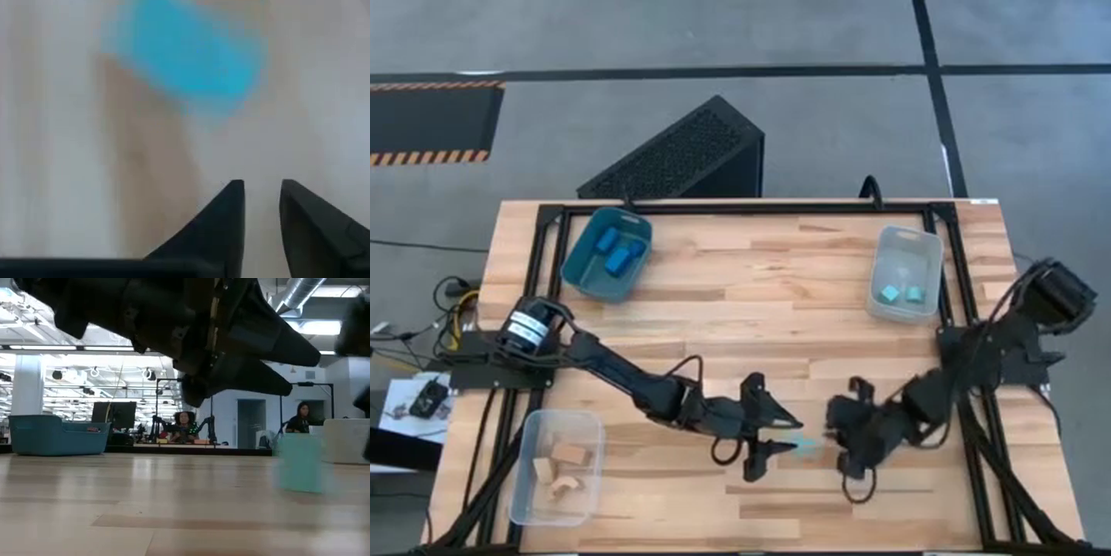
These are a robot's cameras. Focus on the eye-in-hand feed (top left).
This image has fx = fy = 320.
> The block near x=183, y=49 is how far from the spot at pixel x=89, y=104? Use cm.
5.2
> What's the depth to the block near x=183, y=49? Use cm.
15.3
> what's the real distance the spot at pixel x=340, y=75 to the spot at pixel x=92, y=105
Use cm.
11.3
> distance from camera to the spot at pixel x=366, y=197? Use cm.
11.1
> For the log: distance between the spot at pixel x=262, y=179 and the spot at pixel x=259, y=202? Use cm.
0.9
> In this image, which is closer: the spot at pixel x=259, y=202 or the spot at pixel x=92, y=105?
spot at pixel x=259, y=202
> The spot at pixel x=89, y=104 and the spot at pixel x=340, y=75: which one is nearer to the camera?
spot at pixel x=340, y=75
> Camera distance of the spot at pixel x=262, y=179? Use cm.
12.7
